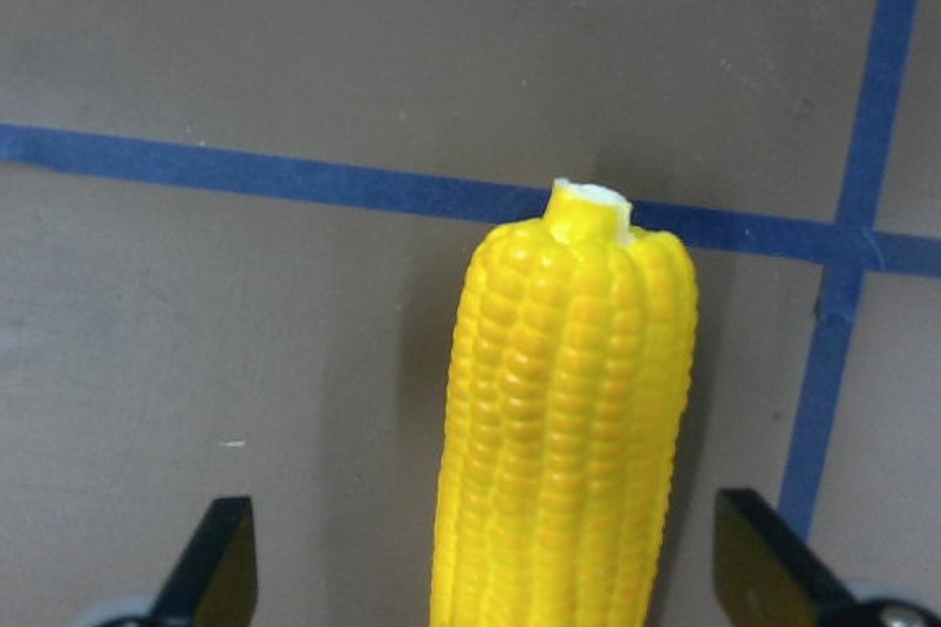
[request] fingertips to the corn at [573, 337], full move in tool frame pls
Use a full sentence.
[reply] Reaching the corn means the fingers travel 0.017 metres right, 0.041 metres up and 0.014 metres back.
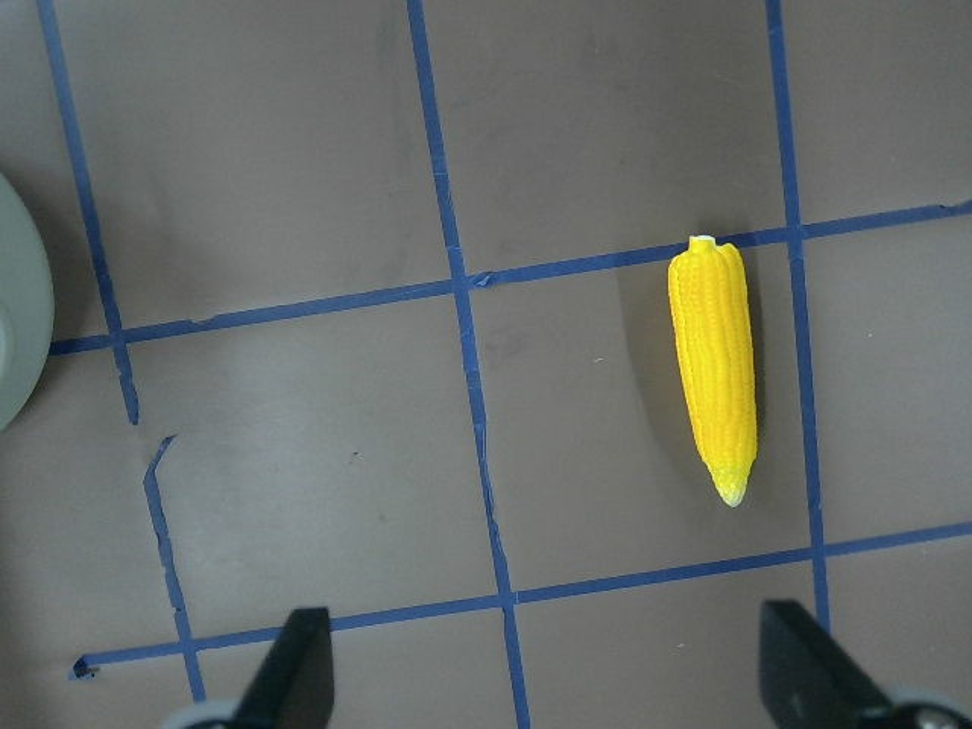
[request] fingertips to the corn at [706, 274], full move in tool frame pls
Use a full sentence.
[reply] Reaching the corn means the fingers travel 0.125 metres right, 0.086 metres up and 0.302 metres forward.
